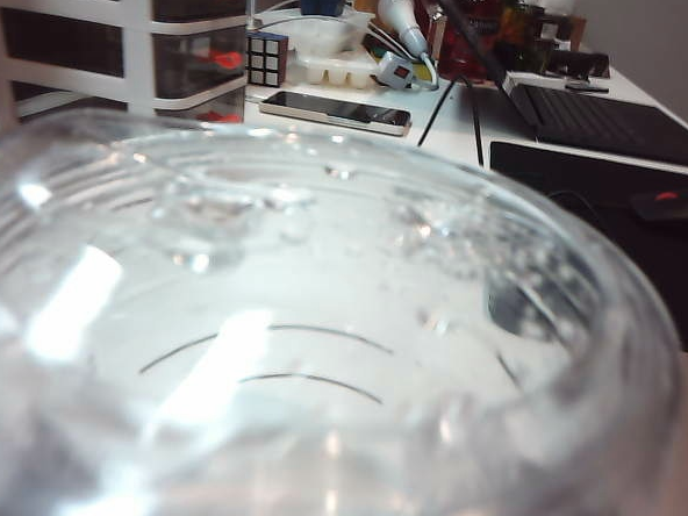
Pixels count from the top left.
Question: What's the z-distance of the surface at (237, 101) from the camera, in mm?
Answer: It's about 459 millimeters away.

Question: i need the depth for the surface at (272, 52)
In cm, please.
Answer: The depth is 66.8 centimeters.

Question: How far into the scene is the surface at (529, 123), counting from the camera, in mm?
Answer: Roughly 618 millimeters.

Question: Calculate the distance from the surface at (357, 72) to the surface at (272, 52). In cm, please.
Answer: That's roughly 12.6 centimeters.

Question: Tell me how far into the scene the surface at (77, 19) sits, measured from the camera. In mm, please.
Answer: Looks like 361 millimeters.

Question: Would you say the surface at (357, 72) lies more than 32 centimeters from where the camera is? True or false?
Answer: True

